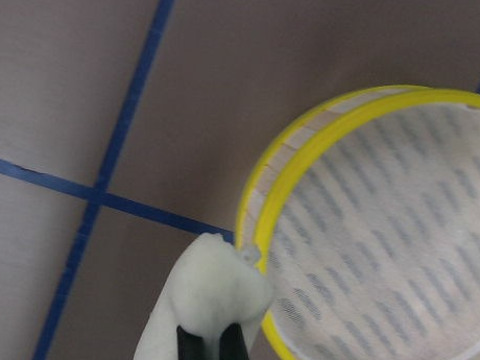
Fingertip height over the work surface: 199 millimeters.
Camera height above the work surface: 342 millimeters.
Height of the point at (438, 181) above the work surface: 33 millimeters.
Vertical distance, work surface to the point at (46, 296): 0 millimeters.
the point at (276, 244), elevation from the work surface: 35 millimeters.
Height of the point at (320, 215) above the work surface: 33 millimeters.
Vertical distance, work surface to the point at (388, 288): 38 millimeters.
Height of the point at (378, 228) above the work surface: 34 millimeters.
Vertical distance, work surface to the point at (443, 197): 34 millimeters.
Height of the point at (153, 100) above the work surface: 0 millimeters.
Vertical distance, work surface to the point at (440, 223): 34 millimeters.
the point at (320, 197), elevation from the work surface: 32 millimeters.
